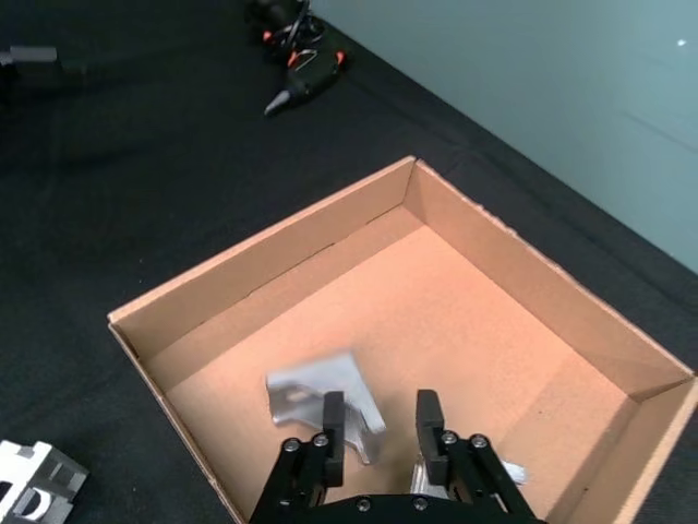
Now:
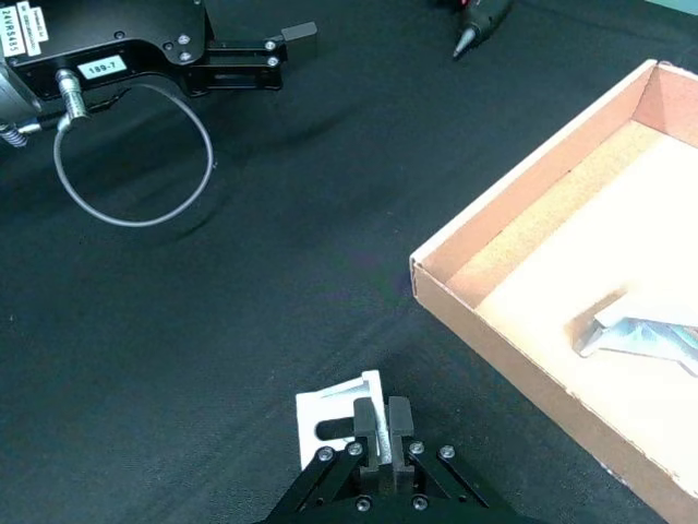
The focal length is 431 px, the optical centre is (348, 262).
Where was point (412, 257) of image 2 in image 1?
[109, 316]
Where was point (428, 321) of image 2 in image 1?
[137, 385]
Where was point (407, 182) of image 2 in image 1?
[173, 231]
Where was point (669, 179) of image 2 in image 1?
[415, 266]
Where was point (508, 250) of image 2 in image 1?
[247, 317]
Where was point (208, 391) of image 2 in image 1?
out of view
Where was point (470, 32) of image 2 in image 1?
[285, 94]
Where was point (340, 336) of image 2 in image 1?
[30, 395]
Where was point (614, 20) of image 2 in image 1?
[417, 112]
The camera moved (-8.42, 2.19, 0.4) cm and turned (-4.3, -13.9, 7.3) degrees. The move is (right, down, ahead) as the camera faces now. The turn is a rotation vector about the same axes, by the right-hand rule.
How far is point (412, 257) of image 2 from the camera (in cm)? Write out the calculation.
In image 1: (109, 316)
Lens distortion: small
Corrected for the turn = (109, 316) rotated by (4.3, 13.9, -7.3) degrees = (238, 301)
Shift in x = 238 − 412 = -174 px
Pixels from centre = 238 − 348 = -110 px
Depth = (focal length × move right − pixels from centre × move ahead) ÷ shift = (431 × (-8.42) − (-110) × 0.4) ÷ (-174) = (-3629.02 − (-44)) ÷ (-174) = -3585.02 ÷ (-174) = 20.6 cm
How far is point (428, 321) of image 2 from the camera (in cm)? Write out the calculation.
In image 1: (137, 385)
Lens distortion: small
Corrected for the turn = (137, 385) rotated by (4.3, 13.9, -7.3) degrees = (271, 360)
Shift in x = 271 − 428 = -157 px
Pixels from centre = 271 − 348 = -77 px
Depth = (focal length × move right − pixels from centre × move ahead) ÷ shift = (431 × (-8.42) − (-77) × 0.4) ÷ (-157) = (-3629.02 − (-30.8)) ÷ (-157) = -3598.22 ÷ (-157) = 22.9 cm
